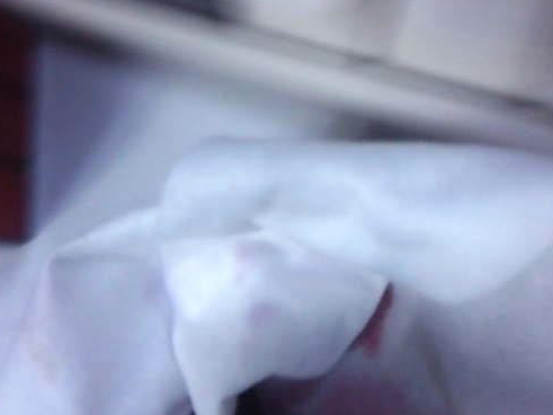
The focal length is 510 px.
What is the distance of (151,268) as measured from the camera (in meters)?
0.12

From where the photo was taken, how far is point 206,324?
0.10 metres

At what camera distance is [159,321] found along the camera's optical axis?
0.11 metres

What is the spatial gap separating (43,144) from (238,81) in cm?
5.4

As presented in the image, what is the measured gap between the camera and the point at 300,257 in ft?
0.35

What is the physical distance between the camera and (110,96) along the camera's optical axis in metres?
0.13

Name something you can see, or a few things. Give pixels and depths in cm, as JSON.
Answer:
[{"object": "wet wipes", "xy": [284, 257], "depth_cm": 10.6}]

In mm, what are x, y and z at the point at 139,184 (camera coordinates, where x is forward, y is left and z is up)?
(120, 32, 5)

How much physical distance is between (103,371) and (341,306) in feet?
0.17

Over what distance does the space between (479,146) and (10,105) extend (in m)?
0.11

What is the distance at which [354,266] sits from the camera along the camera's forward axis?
0.348ft

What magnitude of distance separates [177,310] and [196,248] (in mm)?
13

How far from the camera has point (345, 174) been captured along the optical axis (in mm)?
103

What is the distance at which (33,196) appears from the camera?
0.13 meters

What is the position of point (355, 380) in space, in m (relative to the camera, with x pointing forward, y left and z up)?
(0.104, -0.016, -0.035)
